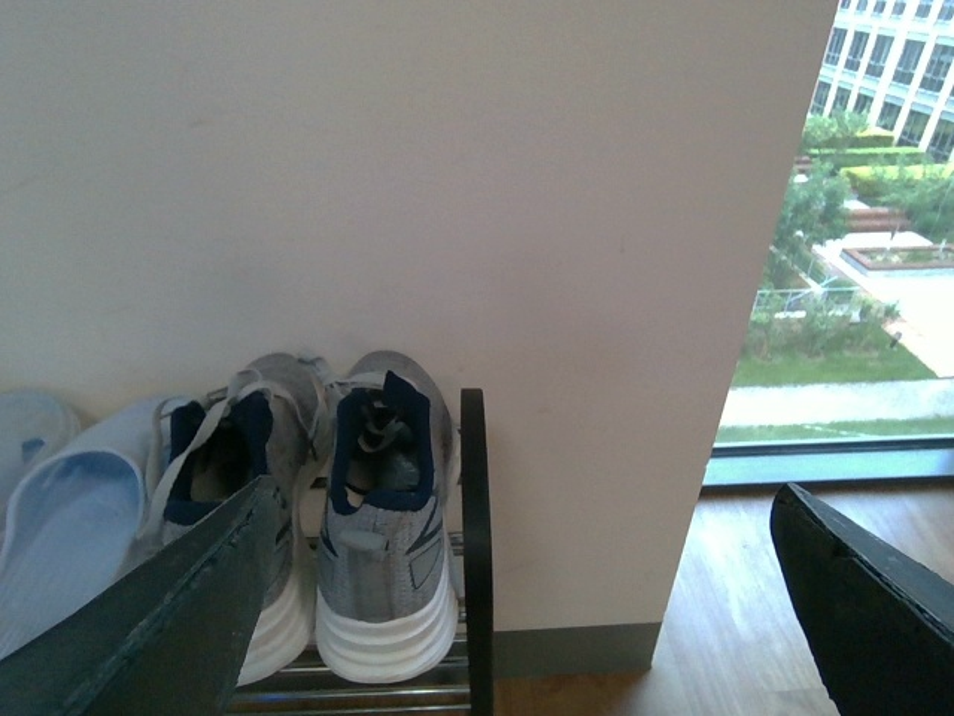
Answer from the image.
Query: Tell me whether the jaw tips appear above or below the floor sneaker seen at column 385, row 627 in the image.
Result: above
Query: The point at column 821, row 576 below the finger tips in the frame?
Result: yes
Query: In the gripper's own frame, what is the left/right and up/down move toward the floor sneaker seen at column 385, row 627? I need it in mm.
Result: left 62 millimetres and down 234 millimetres
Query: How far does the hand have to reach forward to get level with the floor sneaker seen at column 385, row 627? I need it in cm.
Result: 14.5 centimetres
